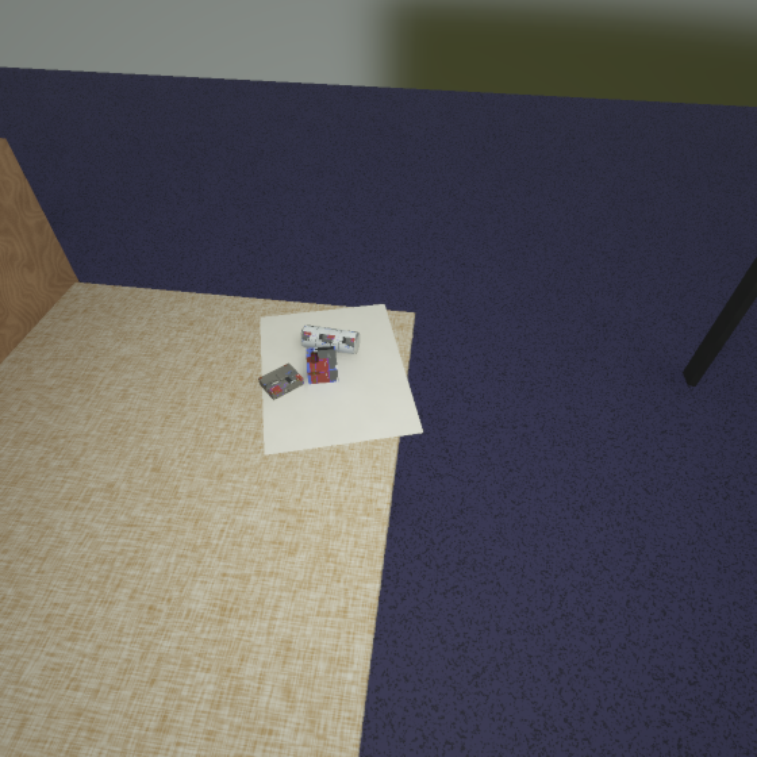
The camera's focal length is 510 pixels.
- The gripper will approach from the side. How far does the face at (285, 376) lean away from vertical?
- 89 deg
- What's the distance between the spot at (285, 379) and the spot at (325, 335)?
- 0.141 m
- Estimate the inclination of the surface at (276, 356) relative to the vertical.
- 90 deg
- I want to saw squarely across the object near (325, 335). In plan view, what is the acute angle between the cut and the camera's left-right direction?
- 79 deg
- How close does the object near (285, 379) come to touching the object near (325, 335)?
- 0.064 m
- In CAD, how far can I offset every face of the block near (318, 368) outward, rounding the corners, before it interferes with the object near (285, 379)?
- 0.010 m
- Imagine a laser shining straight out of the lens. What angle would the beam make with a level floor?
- 47 deg
